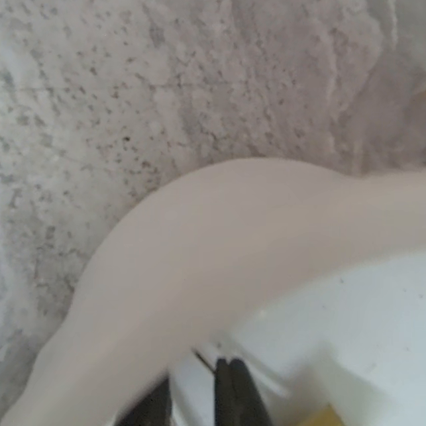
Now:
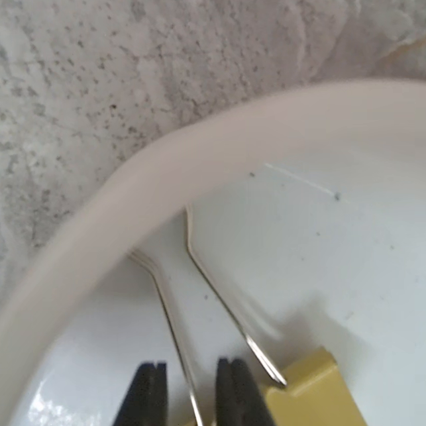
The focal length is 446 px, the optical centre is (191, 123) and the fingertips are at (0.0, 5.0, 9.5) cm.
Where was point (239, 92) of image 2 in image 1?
[262, 126]
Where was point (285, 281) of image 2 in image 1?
[296, 331]
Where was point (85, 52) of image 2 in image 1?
[98, 80]
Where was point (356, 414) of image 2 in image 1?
out of view
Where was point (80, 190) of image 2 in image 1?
[88, 228]
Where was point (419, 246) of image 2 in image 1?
out of view
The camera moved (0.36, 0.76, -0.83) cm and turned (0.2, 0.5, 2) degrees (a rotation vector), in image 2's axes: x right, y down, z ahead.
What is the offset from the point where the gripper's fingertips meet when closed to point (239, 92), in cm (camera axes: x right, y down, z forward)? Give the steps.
Match in image 1: (262, 126)
Lens distortion: small
Without the rotation = (262, 126) rotated by (-0.2, -0.5, -2) degrees = (258, 125)
Disparity in y = 125 − 92 = 33 px
Pixels from centre = 125 − 123 = 2 px
Depth = (focal length × move down − pixels from centre × move ahead) / disparity = (446 × 0.76 − 2 × (-0.83)) / 33 = (338.96 − (-1.66)) / 33 = 340.62 / 33 = 10.3 cm
Right of the camera = (x − centre x) × depth / focal length = (239 − 191) × 10.3 / 446 = 1.1 cm
Down from the camera = (y − centre y) × depth / focal length = (92 − 123) × 10.3 / 446 = -0.7 cm
Offset = (right, down, depth) − fingertips = (1.1, -0.7, 10.3) − (0.0, 5.0, 9.5) = (1.1, -5.7, 0.8) cm
Between the fingers? no
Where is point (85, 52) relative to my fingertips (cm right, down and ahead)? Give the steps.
Match in image 1: (98, 80)
Lens distortion: small, but non-square pixels can throw off triangulation
Depth ≈ 10.1 cm
Right of the camera = (x − centre x) × depth / focal length = (85 − 191) × 10.1 / 446 = -2.4 cm
Down from the camera = (y − centre y) × depth / focal length = (52 − 123) × 10.1 / 446 = -1.6 cm
Offset = (right, down, depth) − fingertips = (-2.4, -1.6, 10.1) − (0.0, 5.0, 9.5) = (-2.4, -6.6, 0.6) cm
Between the fingers? no
